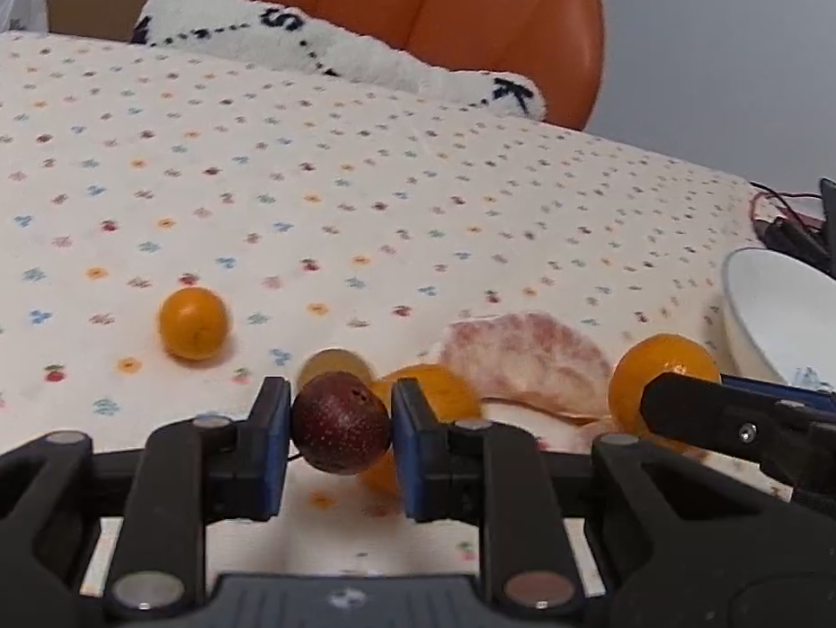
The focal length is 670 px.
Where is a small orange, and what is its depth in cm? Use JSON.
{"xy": [194, 323], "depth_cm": 22.2}
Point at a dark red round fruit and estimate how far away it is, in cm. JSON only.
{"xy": [341, 424], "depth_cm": 14.0}
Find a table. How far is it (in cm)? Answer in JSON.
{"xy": [138, 174], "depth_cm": 31.8}
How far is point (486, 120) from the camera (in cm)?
52.1
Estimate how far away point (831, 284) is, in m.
0.37
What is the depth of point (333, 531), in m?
0.19
